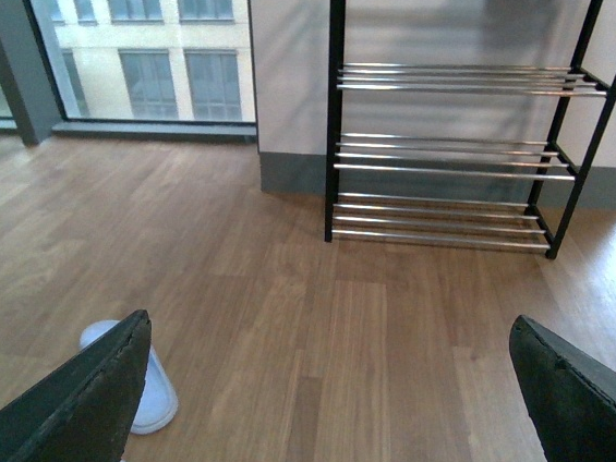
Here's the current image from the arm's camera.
- farther from viewpoint point x=55, y=278 vs point x=258, y=87: Point x=258, y=87
- farther from viewpoint point x=0, y=44 vs point x=176, y=355: Point x=0, y=44
- farther from viewpoint point x=512, y=442 vs point x=355, y=305: Point x=355, y=305
- distance from camera to point x=518, y=287: 87 cm
